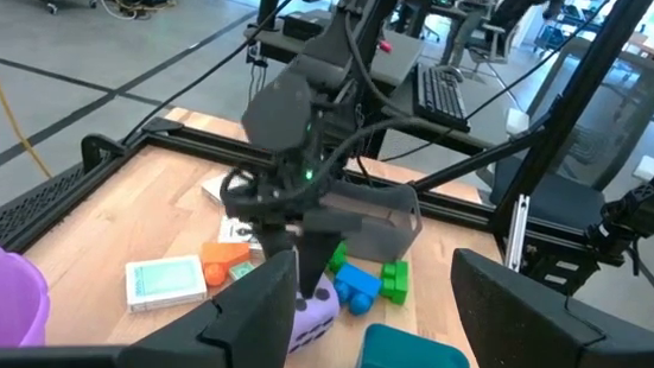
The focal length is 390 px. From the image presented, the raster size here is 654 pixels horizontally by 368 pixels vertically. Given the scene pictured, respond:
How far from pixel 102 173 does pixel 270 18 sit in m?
0.635

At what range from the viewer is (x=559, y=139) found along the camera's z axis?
2.141ft

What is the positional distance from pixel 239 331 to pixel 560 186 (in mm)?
1972

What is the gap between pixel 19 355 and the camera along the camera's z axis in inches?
1.40

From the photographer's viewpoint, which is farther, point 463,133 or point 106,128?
point 106,128

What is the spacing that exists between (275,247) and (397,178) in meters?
0.488

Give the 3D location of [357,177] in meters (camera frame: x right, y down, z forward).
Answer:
(0.063, -0.013, 0.786)

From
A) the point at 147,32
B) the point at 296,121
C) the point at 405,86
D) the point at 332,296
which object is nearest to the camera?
the point at 296,121

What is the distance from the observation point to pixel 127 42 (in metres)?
3.472

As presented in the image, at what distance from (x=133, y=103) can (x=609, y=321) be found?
297.2cm

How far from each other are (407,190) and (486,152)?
160 mm

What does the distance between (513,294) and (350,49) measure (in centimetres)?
39.3

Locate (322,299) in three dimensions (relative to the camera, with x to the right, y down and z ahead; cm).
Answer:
(-0.5, 13.4, 44.0)

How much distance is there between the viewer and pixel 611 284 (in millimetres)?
2155

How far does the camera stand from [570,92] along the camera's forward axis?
618mm

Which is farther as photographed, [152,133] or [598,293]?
[598,293]

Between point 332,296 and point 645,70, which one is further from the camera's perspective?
point 645,70

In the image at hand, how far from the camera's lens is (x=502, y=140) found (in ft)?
3.399

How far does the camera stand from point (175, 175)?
0.703 meters

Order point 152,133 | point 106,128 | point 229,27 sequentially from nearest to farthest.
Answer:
point 152,133 < point 106,128 < point 229,27

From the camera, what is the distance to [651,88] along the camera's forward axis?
1.610m

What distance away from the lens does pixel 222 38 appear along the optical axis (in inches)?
163.53

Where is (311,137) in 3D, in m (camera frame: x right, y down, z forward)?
(-0.015, -0.046, 0.379)
